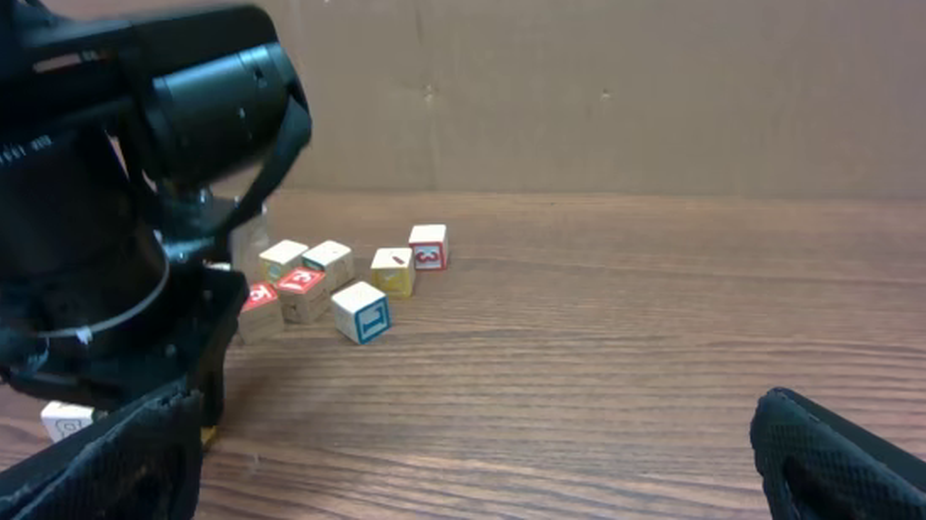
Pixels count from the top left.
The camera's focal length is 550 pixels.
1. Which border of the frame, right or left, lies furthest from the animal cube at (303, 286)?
Right
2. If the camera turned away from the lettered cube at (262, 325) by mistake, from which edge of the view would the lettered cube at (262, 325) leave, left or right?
Left
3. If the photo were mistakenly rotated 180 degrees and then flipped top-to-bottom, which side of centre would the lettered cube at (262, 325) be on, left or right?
Right
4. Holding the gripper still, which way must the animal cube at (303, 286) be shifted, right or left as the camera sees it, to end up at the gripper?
Right
